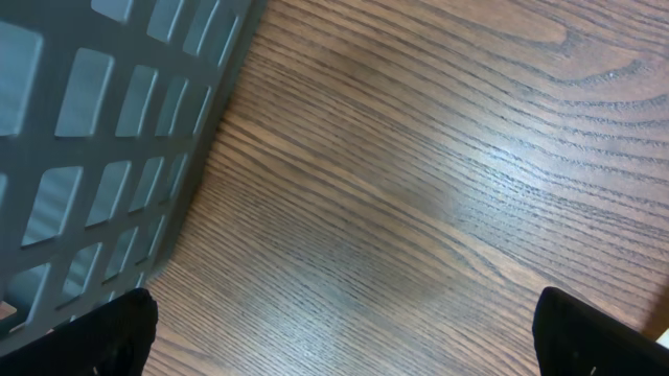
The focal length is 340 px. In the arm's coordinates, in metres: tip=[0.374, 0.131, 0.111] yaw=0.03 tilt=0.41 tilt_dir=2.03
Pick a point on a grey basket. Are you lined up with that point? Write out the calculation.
Grey basket: at (119, 67)
Where the gripper would land: (368, 227)
Offset right in the picture ≈ -0.084 m
Offset up in the picture ≈ 0.075 m
Picture right, in the arm's axes = (cos(yaw), sin(yaw)) = (cos(0.03), sin(0.03)) = (1.000, 0.030)
Picture up, in the arm's axes = (-sin(yaw), cos(yaw)) = (-0.030, 1.000)
Move = offset right × picture right + offset up × picture up = -0.084 × (1.000, 0.030) + 0.075 × (-0.030, 1.000) = (-0.086, 0.072) m
Goal = tip + move = (0.374, 0.131) + (-0.086, 0.072) = (0.288, 0.203) m
Distance to move = √((-0.086)² + 0.072²) = 0.112 m
Lined up (within 0.02 m)? 0.112 ≥ 0.02, so no
